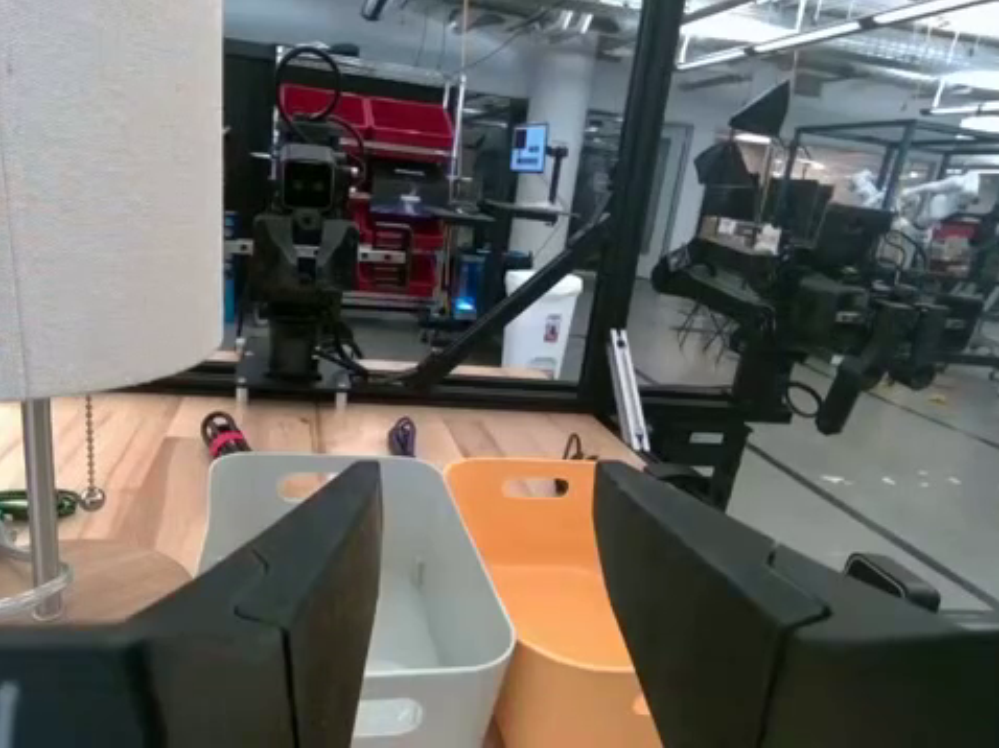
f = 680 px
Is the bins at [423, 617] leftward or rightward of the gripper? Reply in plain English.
For the bins at [423, 617], it's left.
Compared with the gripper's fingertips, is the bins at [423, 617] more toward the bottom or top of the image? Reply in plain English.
The bins at [423, 617] is nearer the bottom of the image than the gripper's fingertips.
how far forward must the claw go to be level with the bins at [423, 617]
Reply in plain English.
9.8 inches along the approach axis.
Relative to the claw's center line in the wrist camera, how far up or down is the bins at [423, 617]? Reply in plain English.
I'd say 9.0 inches down.
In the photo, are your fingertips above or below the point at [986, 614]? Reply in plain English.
The fingertips appear above the point at [986, 614] in the photo.
